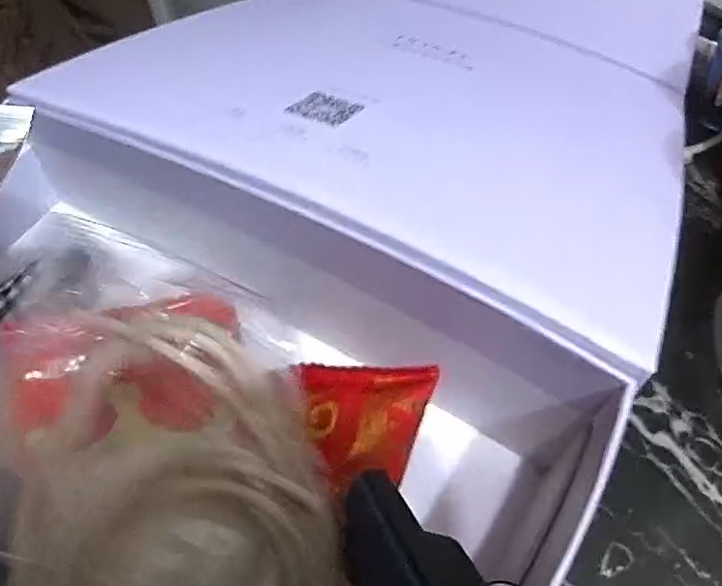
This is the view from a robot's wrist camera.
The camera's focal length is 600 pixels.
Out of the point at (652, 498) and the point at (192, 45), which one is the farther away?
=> The point at (192, 45)
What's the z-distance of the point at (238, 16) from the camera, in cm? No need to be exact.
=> 26 centimetres
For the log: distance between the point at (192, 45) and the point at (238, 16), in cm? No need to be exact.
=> 5 centimetres
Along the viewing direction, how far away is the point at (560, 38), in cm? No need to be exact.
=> 29 centimetres
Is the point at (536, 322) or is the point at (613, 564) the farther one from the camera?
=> The point at (613, 564)
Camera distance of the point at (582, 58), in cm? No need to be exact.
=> 27 centimetres
